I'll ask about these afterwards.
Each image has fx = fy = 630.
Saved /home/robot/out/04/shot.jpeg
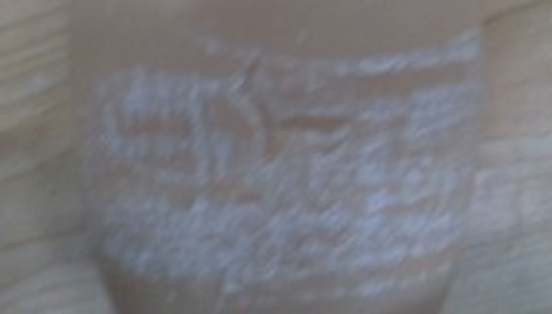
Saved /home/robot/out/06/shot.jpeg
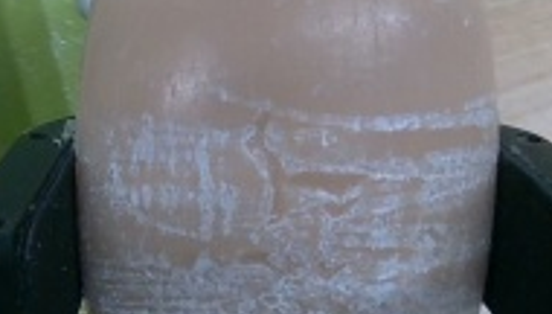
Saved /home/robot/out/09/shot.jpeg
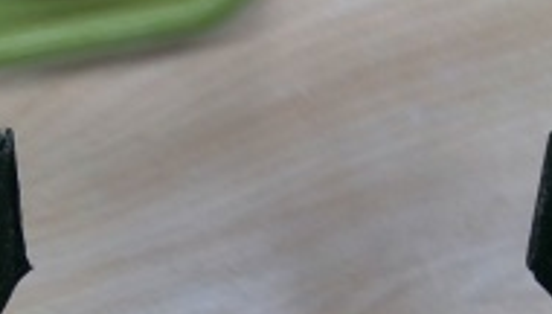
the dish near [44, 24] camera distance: 14.0 centimetres.
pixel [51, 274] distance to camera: 19.2 centimetres.
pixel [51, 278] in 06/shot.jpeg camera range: 7.3 centimetres.
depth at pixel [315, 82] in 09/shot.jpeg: 18.2 centimetres.
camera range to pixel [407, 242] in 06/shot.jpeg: 7.6 centimetres.
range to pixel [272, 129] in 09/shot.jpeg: 18.5 centimetres.
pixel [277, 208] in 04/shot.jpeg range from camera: 7.7 centimetres.
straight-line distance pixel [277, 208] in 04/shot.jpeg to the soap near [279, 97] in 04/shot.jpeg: 1.4 centimetres.
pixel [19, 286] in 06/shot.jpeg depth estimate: 6.6 centimetres.
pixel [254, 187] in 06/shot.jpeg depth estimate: 6.9 centimetres.
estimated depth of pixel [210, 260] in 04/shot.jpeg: 7.8 centimetres.
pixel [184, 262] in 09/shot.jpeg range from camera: 19.4 centimetres.
